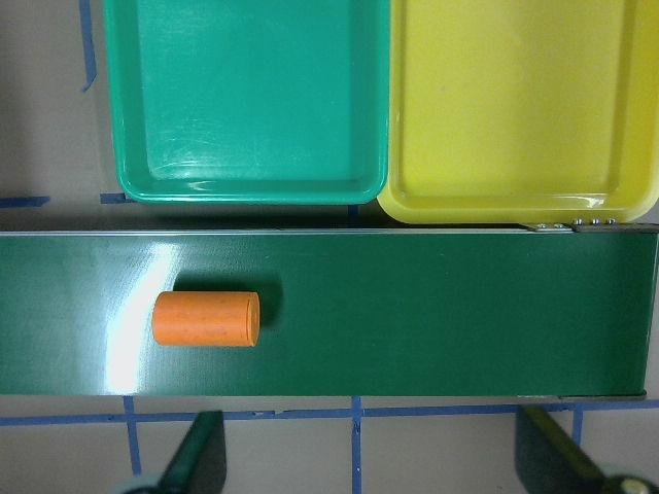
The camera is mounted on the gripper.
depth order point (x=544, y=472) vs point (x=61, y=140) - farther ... Point (x=61, y=140).
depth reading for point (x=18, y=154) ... 46.4 centimeters.
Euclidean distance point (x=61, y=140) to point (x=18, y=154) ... 4.6 centimeters.
